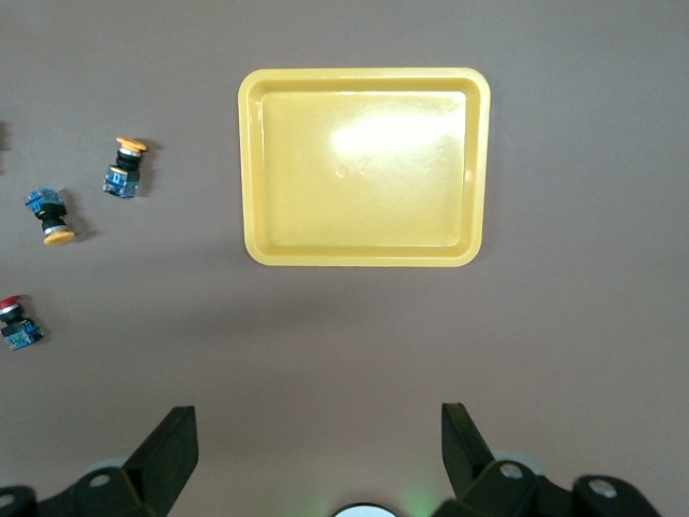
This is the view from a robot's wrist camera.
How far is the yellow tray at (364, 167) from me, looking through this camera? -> Roughly 58.8 cm.
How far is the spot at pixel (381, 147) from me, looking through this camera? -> Roughly 58.1 cm.
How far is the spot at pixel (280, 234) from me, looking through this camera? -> Roughly 61.3 cm.
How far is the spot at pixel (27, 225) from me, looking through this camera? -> Roughly 62.9 cm.
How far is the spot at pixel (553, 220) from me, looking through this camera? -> Roughly 58.9 cm.
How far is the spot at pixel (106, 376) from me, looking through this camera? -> Roughly 67.1 cm.
